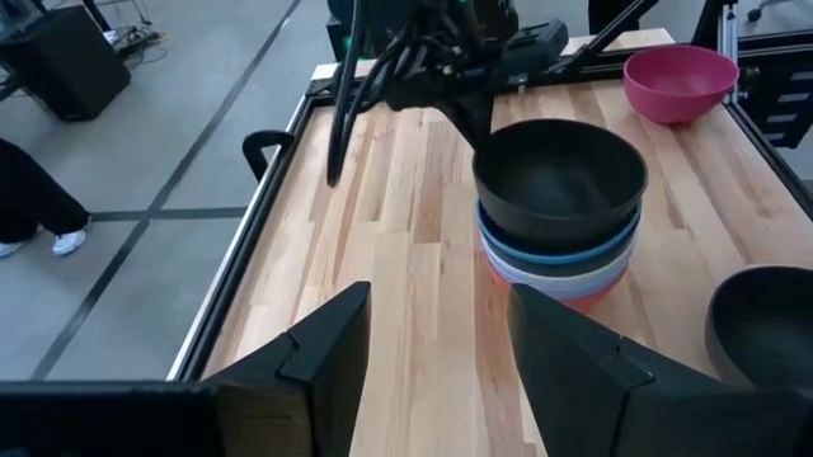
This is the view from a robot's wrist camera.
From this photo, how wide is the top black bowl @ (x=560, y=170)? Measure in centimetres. ~14.1 centimetres.
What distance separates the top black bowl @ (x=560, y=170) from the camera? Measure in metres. ~0.414 metres.
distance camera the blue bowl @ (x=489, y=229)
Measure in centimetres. ~39.3 centimetres.
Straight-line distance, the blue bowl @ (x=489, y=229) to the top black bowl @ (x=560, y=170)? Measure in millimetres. ~99 millimetres.
